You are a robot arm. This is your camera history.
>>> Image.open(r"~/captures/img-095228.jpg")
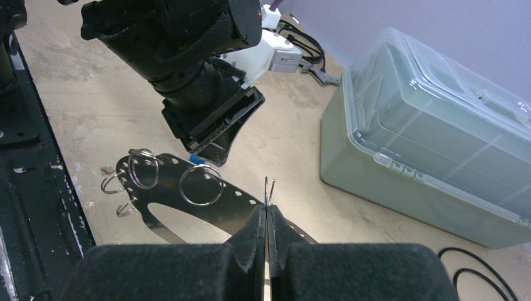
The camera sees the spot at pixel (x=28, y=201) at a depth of twenty-seven centimetres.
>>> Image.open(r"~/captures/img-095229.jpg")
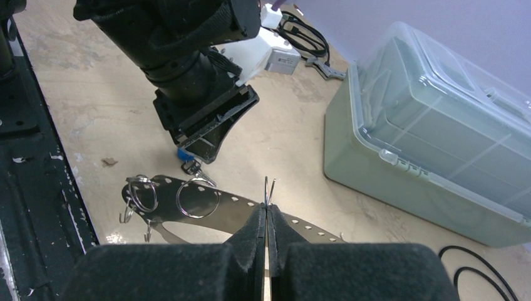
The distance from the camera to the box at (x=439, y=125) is thirty-four centimetres.
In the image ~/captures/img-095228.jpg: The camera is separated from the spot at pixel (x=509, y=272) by fifty-one centimetres.
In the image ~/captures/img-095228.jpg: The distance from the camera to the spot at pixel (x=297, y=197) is forty-two centimetres.
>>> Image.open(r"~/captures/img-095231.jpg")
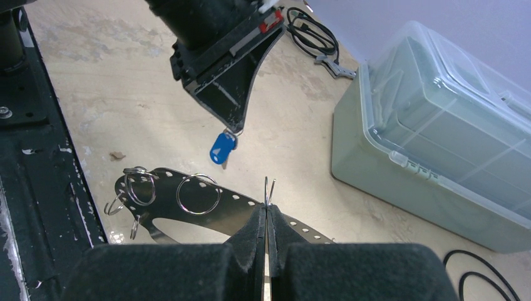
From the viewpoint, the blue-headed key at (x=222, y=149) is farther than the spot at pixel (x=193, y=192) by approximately sixteen centimetres.
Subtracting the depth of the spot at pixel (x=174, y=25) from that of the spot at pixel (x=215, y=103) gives six centimetres.
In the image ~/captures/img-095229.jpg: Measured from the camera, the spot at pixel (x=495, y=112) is thirty-three centimetres away.
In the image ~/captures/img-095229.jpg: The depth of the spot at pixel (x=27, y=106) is thirty-one centimetres.
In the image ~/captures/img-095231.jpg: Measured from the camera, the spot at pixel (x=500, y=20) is fifty-five centimetres away.
